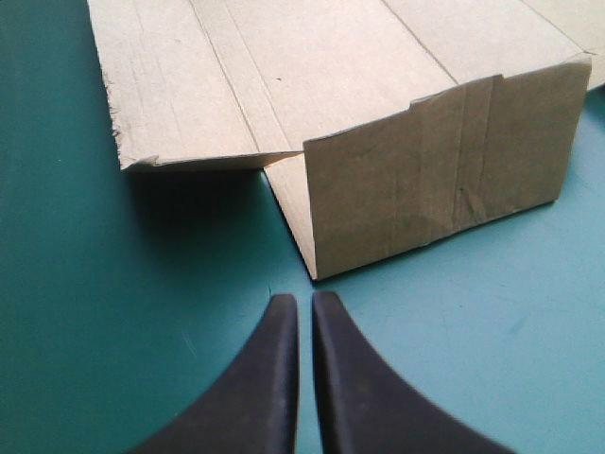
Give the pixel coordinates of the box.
(444, 161)
